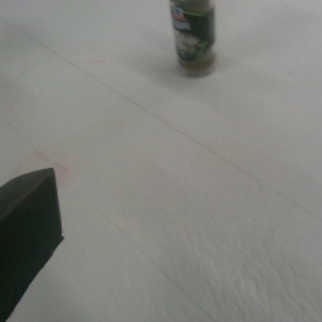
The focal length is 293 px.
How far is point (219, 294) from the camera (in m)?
0.17
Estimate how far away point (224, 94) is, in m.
0.27
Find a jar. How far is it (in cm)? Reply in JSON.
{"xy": [192, 36], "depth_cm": 24.6}
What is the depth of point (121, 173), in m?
0.23
